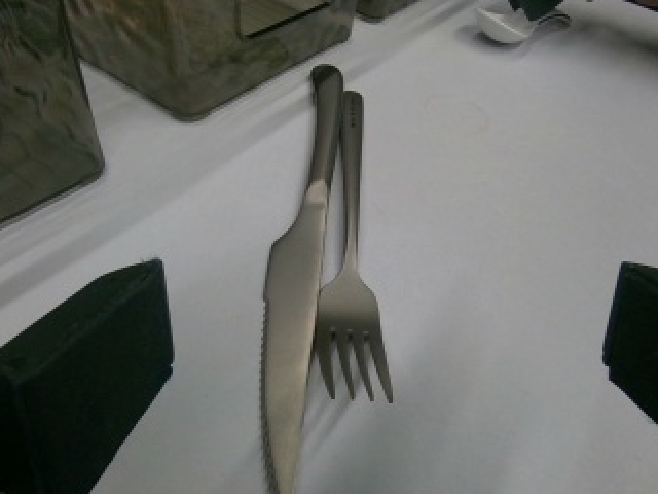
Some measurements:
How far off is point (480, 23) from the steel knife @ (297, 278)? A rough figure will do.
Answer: ~276 millimeters
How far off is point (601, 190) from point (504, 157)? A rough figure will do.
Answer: ~56 millimeters
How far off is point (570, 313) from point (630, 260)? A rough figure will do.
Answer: ~59 millimeters
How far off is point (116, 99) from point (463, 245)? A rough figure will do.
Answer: ~185 millimeters
